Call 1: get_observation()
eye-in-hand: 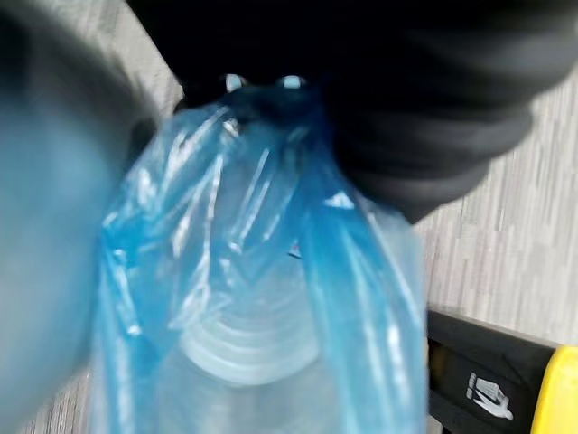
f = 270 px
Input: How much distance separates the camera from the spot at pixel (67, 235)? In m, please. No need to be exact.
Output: 0.11 meters.
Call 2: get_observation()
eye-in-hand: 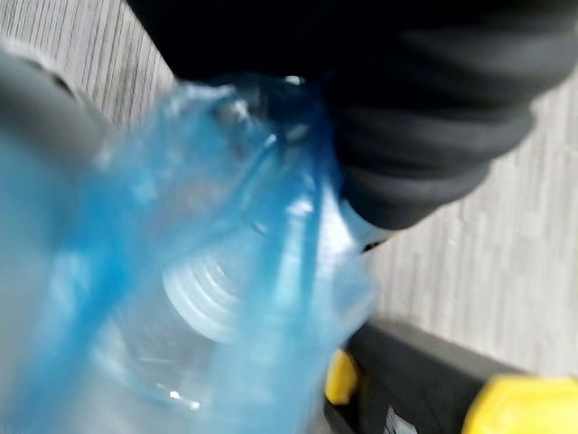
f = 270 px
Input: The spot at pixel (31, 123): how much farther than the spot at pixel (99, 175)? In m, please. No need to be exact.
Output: 0.06 meters.
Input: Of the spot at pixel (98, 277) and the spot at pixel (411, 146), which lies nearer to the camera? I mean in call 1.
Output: The spot at pixel (411, 146).
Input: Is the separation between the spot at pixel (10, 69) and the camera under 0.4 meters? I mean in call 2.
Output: Yes.
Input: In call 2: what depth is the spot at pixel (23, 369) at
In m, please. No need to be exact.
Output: 0.07 meters.
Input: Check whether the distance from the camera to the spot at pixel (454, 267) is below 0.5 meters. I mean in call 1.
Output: No.
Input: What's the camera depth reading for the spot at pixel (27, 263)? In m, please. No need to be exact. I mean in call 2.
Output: 0.08 meters.
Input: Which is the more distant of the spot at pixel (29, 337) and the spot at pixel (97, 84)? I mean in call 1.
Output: The spot at pixel (97, 84).
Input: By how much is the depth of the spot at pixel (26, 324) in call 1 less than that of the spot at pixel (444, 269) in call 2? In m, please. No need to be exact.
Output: 0.81 meters.
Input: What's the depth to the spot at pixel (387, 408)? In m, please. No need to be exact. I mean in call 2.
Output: 0.52 meters.
